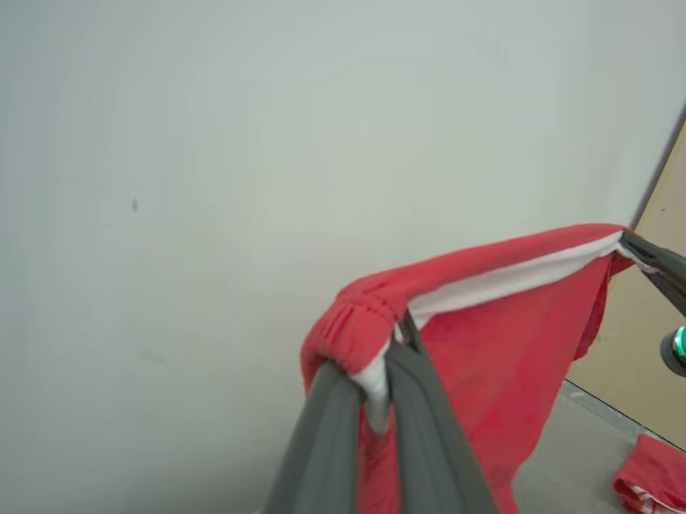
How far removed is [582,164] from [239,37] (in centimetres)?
56.6

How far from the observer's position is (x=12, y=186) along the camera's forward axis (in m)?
0.239

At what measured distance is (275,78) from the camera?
29.3 cm

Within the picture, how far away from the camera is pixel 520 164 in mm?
483

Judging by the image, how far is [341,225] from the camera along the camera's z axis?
375 mm

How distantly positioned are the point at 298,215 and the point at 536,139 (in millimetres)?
371

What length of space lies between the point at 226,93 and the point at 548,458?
1.943 ft

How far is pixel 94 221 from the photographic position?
10.58 inches

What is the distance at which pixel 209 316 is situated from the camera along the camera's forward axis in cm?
33.9

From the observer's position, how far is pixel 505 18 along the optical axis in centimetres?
39.5

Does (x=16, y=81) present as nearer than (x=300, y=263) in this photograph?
Yes

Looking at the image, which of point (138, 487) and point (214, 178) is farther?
point (138, 487)

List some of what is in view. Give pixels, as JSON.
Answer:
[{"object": "red garment", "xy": [510, 357]}]

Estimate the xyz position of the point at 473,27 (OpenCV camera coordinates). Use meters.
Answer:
(0.145, -0.257, 0.371)

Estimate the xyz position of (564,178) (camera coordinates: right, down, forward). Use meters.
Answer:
(0.362, -0.129, 0.546)

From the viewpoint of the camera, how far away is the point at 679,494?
0.421 metres

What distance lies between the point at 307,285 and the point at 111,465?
9.96 inches
